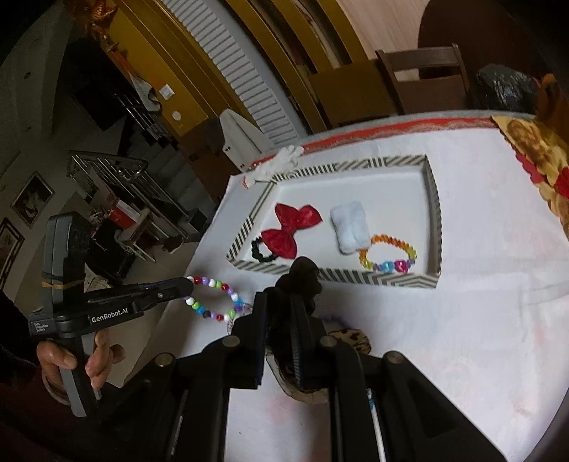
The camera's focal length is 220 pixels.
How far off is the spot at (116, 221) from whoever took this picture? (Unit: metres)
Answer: About 2.475 metres from the camera.
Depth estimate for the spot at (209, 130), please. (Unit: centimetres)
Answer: Roughly 100.4 centimetres.
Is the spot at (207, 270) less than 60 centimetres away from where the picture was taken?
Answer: yes
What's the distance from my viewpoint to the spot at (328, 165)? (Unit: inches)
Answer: 15.6 inches, roughly.
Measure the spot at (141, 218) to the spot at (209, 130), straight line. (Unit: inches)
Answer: About 73.5 inches apart.
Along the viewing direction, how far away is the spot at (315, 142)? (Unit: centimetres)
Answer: 57.6 centimetres or so.
